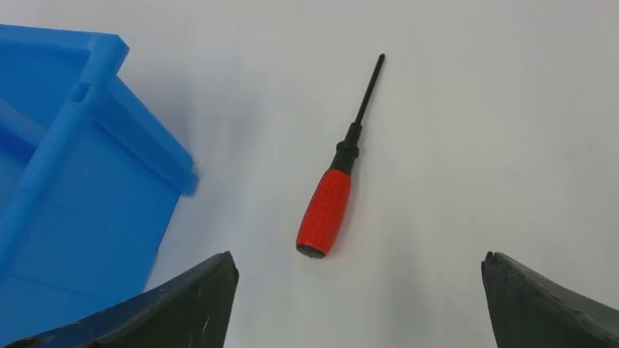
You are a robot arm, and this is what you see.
**Question:** How far apart sideways are the gripper tips and the screwdriver located at <329, 203>, and in what direction in centimetres?
**Answer:** left 1.9 centimeters

**Question:** What direction, left or right, puts the gripper in line with the bin located at <29, 181>?
**Answer:** left

